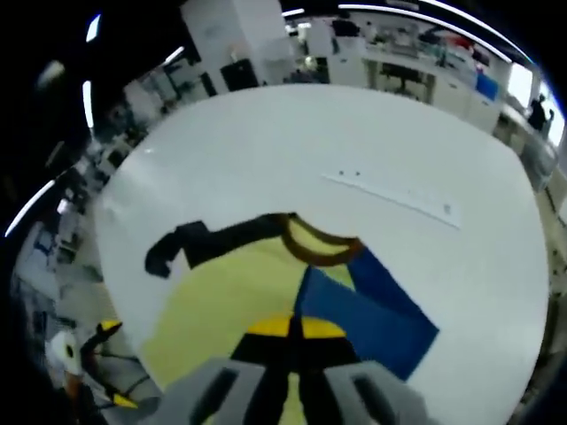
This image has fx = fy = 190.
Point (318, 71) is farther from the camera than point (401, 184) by one thousand five hundred fifty-six millimetres.
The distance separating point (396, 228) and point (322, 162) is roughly two hundred fifteen millimetres.
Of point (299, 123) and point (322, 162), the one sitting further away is point (299, 123).
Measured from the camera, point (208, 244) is three hundred fourteen millimetres away.
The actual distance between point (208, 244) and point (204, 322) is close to one hundred forty millimetres.
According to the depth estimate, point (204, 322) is two hundred sixty-four millimetres from the camera.
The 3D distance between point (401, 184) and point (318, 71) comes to two thousand six hundred fifty-two millimetres.
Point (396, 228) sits two hundred eighty-one millimetres from the camera.
